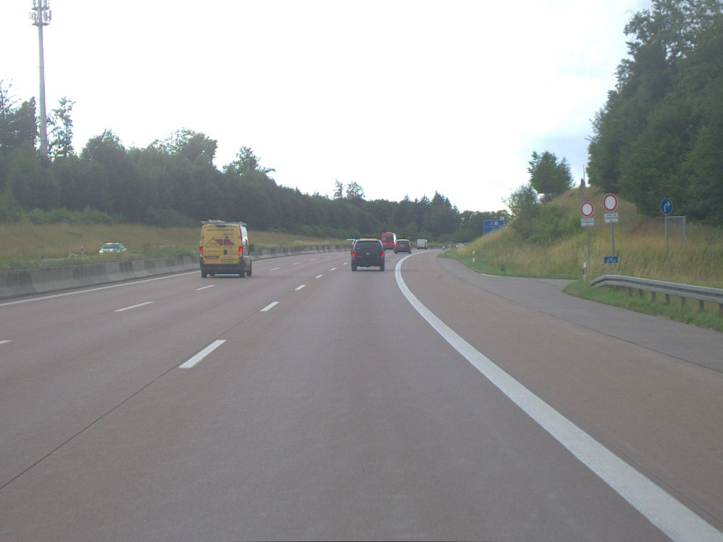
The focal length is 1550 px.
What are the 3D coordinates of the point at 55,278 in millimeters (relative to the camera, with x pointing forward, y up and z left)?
(51290, -264, 10131)

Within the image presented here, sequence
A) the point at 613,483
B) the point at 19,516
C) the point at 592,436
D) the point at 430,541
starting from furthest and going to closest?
the point at 592,436 > the point at 613,483 > the point at 19,516 > the point at 430,541

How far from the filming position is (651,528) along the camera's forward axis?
8573 millimetres

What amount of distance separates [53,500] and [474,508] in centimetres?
256

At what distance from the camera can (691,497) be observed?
9.63m

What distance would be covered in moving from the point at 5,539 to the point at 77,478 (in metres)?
2.18

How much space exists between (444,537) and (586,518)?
0.95 metres

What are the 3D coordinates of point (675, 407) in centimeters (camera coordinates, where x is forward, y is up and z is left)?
(1520, -132, -308)

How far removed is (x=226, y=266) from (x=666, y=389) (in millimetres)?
53901

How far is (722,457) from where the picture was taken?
11.5 metres

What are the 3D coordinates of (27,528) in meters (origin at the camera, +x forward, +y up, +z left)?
(8.44, -1.39, 1.82)

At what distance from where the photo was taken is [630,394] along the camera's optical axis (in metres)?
16.6

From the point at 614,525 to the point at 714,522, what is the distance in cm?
59

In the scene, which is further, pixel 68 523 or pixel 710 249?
pixel 710 249

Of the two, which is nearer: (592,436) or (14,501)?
(14,501)

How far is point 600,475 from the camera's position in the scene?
1062 centimetres

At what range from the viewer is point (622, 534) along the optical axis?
27.6ft

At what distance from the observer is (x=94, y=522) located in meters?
8.65

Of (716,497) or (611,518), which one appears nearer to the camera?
(611,518)

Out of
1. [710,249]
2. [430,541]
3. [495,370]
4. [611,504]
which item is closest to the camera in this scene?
[430,541]

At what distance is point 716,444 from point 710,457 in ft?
2.56

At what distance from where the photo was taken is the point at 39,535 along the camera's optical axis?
8.21 metres

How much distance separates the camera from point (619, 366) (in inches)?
811
